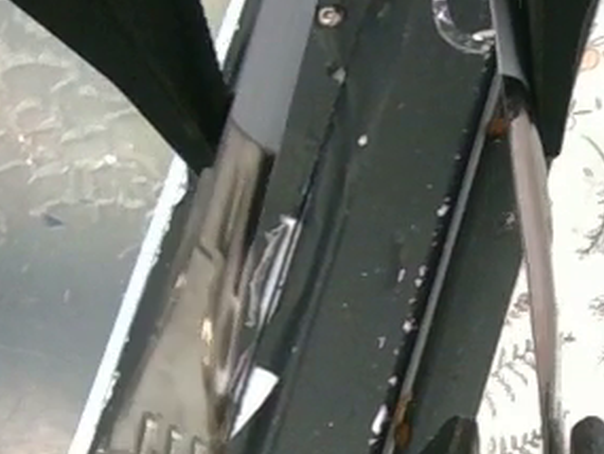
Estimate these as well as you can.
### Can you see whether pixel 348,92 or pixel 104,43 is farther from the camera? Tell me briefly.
Pixel 348,92 is more distant.

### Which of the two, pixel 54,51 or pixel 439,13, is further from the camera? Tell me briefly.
Pixel 54,51 is more distant.

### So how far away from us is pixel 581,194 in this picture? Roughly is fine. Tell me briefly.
About 354 mm.

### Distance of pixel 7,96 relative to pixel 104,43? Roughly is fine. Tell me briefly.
approx 360 mm

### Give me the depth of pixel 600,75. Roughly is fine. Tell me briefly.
I'd say 368 mm.

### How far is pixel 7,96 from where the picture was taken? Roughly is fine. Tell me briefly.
I'd estimate 485 mm.

